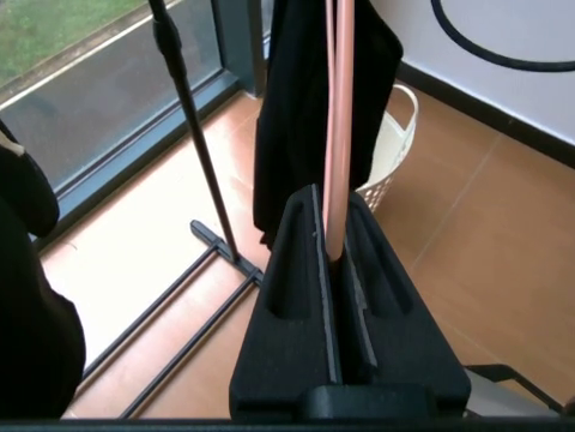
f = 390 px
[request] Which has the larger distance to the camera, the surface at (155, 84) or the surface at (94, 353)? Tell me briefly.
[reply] The surface at (155, 84) is further.
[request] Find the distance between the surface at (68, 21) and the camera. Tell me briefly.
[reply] Estimated at 1.04 m.
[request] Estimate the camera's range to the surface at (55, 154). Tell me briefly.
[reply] It's about 1.25 m away.
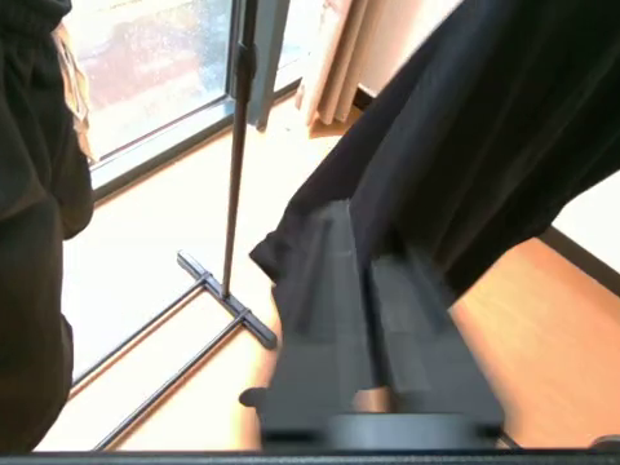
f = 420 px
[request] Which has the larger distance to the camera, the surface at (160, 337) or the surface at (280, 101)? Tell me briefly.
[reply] The surface at (280, 101) is further.
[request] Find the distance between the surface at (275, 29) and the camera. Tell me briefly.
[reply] Estimated at 1.31 m.
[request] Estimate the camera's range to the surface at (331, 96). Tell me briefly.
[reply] It's about 1.56 m away.
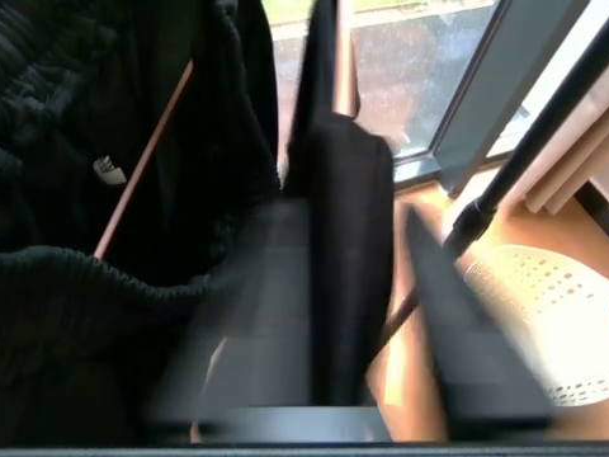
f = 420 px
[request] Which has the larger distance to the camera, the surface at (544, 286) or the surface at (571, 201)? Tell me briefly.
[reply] The surface at (571, 201) is further.
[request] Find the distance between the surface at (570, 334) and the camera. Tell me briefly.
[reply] Estimated at 1.02 m.
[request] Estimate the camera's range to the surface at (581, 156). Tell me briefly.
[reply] It's about 1.14 m away.
